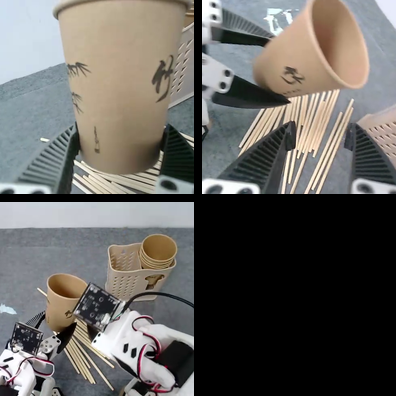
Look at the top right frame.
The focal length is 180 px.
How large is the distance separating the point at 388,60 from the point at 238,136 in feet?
1.256

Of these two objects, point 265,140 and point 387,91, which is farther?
point 387,91

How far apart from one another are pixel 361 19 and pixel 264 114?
0.352 metres

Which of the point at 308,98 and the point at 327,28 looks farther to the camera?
the point at 308,98

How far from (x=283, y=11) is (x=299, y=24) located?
0.356 meters

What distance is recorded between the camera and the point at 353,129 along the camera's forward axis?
11.8 centimetres

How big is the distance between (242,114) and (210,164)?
3.64 inches

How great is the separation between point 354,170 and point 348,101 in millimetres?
311

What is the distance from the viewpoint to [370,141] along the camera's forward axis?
0.339 ft

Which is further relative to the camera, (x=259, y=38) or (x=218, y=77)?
(x=259, y=38)

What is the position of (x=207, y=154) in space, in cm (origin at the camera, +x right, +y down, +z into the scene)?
(-14.6, 9.2, 30.4)

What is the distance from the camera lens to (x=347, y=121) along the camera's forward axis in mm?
366

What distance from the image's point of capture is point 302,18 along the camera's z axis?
10.2cm

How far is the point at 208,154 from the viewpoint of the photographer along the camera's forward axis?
304 millimetres

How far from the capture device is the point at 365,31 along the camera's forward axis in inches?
18.03

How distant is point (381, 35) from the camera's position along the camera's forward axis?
1.532 feet

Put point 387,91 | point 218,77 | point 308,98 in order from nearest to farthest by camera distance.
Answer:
point 218,77, point 308,98, point 387,91

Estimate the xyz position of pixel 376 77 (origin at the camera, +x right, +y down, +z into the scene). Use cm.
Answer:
(18.2, -4.6, 41.9)

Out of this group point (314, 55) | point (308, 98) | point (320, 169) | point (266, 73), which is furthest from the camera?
point (308, 98)

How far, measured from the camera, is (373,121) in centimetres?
31.2

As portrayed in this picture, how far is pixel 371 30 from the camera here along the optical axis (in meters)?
0.465

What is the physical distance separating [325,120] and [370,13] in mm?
331

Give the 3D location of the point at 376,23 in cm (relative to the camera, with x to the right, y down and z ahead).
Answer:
(20.6, -19.4, 47.5)
